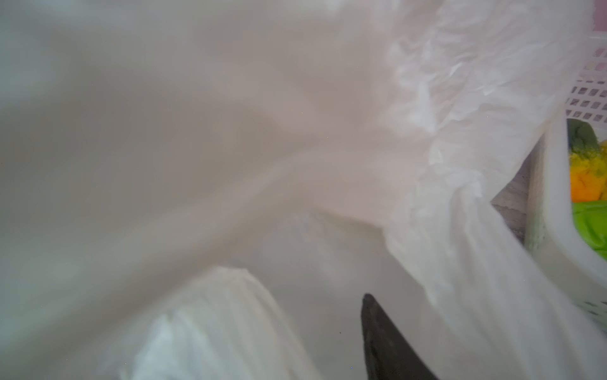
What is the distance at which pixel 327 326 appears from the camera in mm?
204

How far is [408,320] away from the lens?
0.20 meters

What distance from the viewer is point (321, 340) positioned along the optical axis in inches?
7.78

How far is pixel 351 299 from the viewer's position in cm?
21.5

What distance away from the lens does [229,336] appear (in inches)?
2.77

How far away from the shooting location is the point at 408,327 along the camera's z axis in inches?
7.68

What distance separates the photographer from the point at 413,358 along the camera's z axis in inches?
2.42

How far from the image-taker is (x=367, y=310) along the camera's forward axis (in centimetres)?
8.5

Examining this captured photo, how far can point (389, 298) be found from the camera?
210 mm
